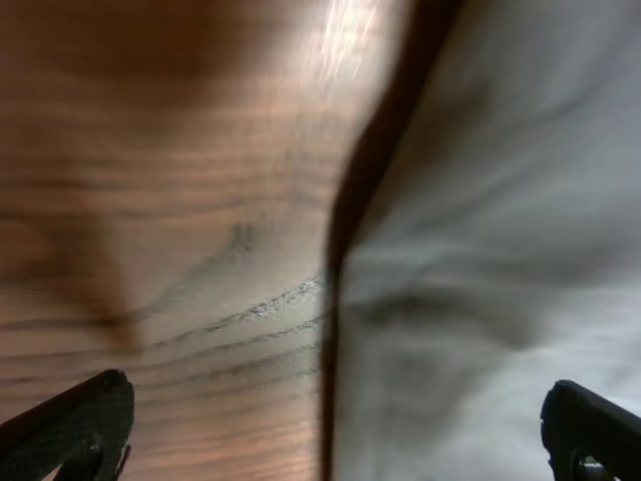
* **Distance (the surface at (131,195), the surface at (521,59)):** 8.7 cm
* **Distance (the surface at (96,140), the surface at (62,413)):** 5.0 cm
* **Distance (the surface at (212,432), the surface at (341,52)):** 11.3 cm
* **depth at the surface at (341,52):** 8.4 cm
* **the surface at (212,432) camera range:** 13.3 cm
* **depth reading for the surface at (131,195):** 9.3 cm
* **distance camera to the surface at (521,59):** 8.9 cm
